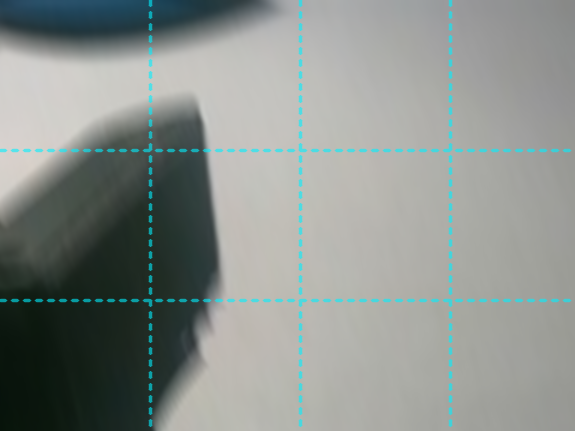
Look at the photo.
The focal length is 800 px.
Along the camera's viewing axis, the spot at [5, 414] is 75 mm out.
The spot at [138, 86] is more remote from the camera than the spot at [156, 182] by 109 mm.
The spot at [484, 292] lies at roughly 150 mm from the camera.
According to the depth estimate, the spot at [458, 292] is 151 mm from the camera.
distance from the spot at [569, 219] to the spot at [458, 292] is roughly 27 mm
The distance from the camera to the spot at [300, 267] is 162 mm.
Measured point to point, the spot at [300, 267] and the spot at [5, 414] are 91 mm apart.
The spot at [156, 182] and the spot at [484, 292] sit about 82 mm from each other.
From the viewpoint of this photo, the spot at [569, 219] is 153 mm away.
